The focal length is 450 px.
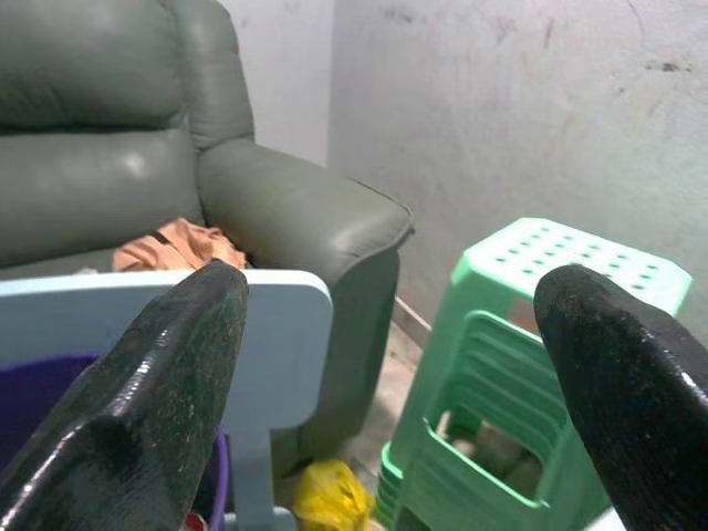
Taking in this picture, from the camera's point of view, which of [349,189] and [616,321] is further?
[349,189]

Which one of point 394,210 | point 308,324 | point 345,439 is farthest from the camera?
point 345,439

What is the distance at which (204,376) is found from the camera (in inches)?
2.92

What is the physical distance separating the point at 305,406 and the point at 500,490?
0.347 m

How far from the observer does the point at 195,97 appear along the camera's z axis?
1.061m

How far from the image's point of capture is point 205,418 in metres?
0.076

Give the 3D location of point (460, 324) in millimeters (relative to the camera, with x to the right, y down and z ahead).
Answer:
(158, 95, 659)

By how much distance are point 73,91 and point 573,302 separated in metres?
1.072

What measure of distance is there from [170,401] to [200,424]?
0.042 feet

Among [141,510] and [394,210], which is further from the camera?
[394,210]

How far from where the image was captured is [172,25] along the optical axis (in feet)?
3.339

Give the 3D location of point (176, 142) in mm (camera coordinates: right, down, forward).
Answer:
(-406, -271, 1033)

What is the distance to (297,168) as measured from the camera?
946mm

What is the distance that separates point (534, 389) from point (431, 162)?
2.302ft

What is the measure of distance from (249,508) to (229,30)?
1081mm

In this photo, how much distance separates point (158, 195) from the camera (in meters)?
0.985

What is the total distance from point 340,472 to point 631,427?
3.184 ft

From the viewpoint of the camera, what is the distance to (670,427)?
0.200 ft

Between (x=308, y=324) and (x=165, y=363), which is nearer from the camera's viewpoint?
(x=165, y=363)

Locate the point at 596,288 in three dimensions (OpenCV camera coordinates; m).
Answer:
(0.045, 0.005, 0.083)

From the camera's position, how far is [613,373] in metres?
0.072

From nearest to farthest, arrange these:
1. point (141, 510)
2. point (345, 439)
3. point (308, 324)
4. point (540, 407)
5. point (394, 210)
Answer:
1. point (141, 510)
2. point (308, 324)
3. point (540, 407)
4. point (394, 210)
5. point (345, 439)

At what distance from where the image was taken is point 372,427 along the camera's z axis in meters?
1.103
